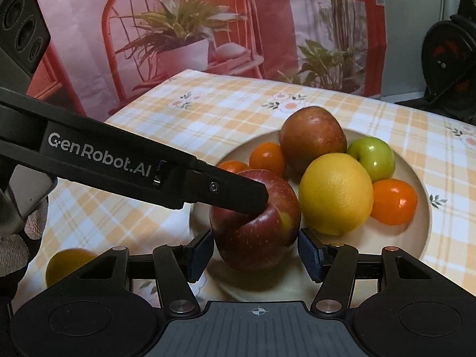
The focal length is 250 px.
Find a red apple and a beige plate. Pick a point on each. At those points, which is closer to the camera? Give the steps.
Red apple: at (249, 243), depth ≈ 12.1 cm
Beige plate: at (286, 282), depth ≈ 16.3 cm
Comparison: 12.1 < 16.3
Closer to the camera: red apple
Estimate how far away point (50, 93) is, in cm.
47.4
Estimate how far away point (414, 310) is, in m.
0.048
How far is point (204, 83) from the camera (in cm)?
47.8
